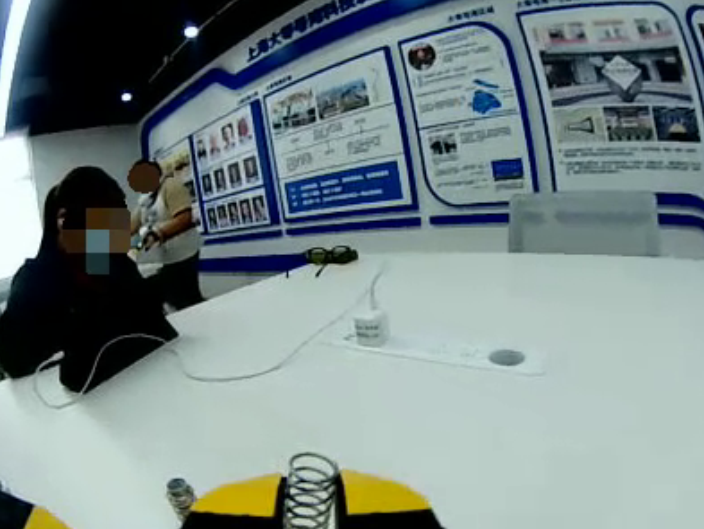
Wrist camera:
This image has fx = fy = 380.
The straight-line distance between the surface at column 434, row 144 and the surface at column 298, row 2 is 1.57 m.
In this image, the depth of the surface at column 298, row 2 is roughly 2.37 m.
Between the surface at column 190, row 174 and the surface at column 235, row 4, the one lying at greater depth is the surface at column 190, row 174.
